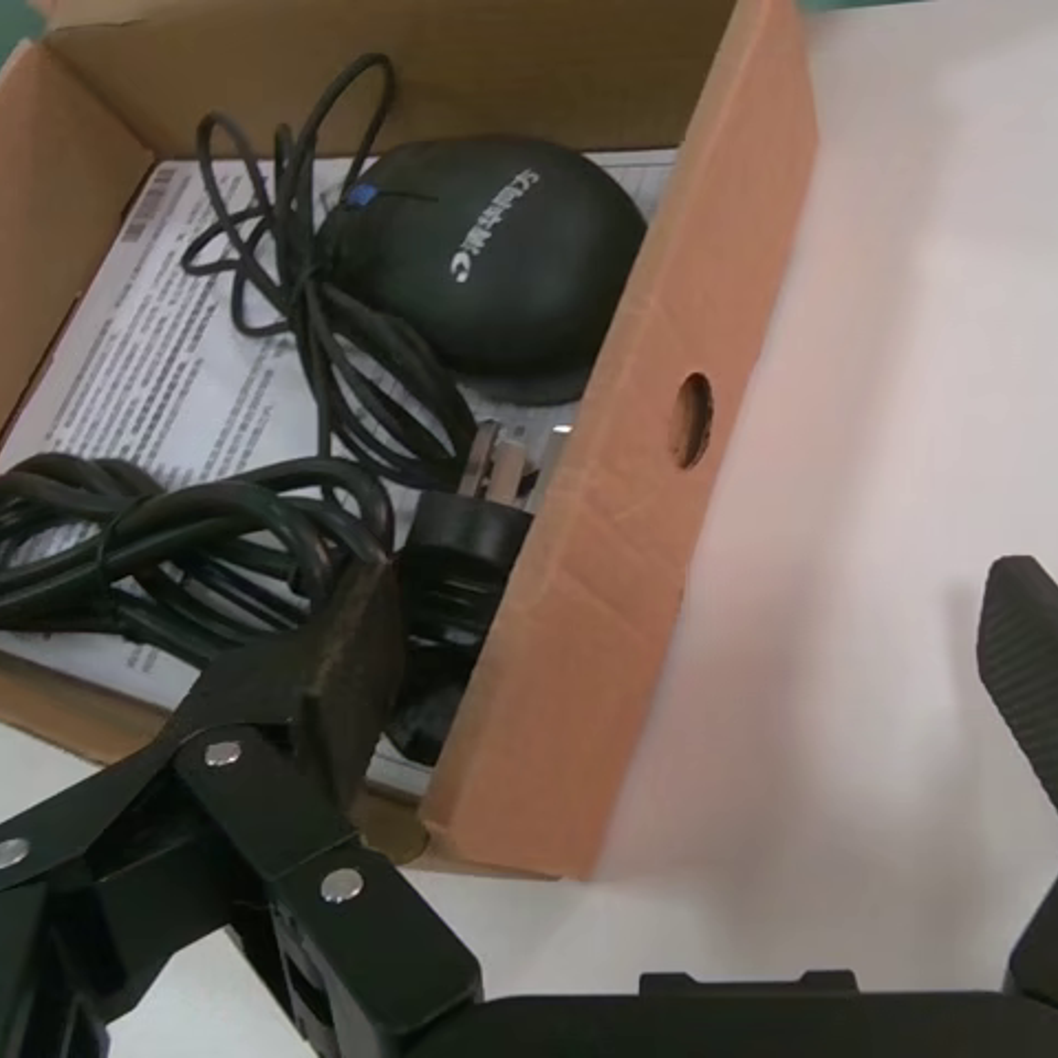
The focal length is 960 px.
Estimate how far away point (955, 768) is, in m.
0.18
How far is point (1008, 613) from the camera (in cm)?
14.2
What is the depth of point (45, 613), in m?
0.23
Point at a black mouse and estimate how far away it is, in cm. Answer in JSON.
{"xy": [486, 230], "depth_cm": 21.3}
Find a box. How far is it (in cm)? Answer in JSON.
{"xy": [602, 76], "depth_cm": 23.5}
